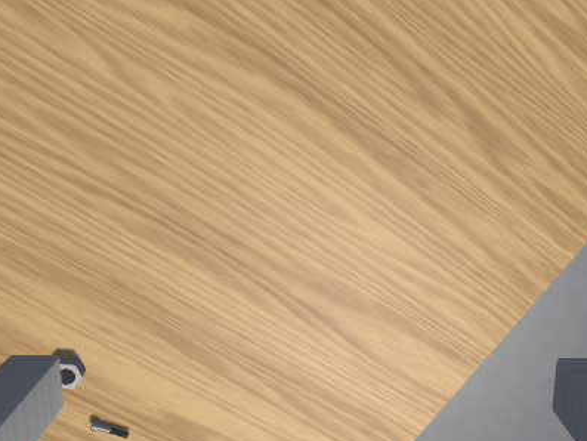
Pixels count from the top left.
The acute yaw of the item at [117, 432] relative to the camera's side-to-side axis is 27 degrees.
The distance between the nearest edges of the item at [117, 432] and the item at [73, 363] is 28 mm.
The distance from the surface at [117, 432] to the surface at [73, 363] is 56 mm.
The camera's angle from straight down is 22 degrees.
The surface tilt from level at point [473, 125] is 0 degrees.
